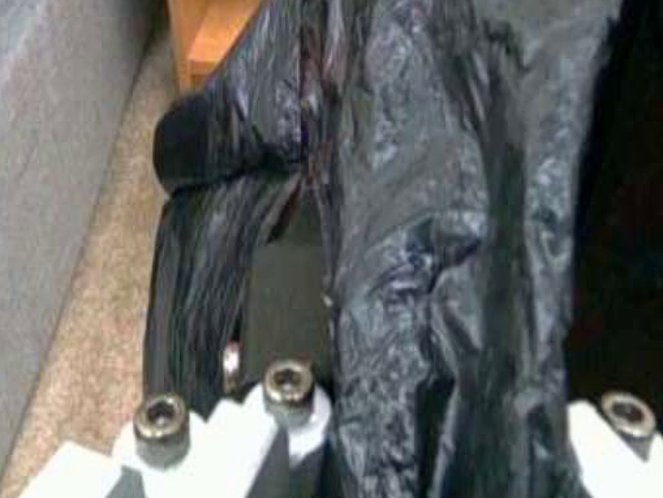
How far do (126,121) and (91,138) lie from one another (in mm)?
95

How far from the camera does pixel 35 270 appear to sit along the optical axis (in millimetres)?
475

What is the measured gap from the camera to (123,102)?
656 millimetres

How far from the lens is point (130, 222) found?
1.939ft

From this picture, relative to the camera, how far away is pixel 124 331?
525mm

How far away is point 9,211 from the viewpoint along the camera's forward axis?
17.15 inches

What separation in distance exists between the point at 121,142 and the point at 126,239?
0.106 metres

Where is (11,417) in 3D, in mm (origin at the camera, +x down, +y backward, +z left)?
(92, -450, 234)

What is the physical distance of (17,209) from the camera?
445mm

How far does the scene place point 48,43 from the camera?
48.4 centimetres

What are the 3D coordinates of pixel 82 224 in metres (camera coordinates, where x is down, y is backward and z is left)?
(-0.016, -0.561, 0.225)

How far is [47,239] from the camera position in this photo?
19.51 inches

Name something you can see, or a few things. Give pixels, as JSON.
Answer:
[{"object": "crinkled black bag", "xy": [473, 158]}]

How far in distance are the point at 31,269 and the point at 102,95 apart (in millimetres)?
176
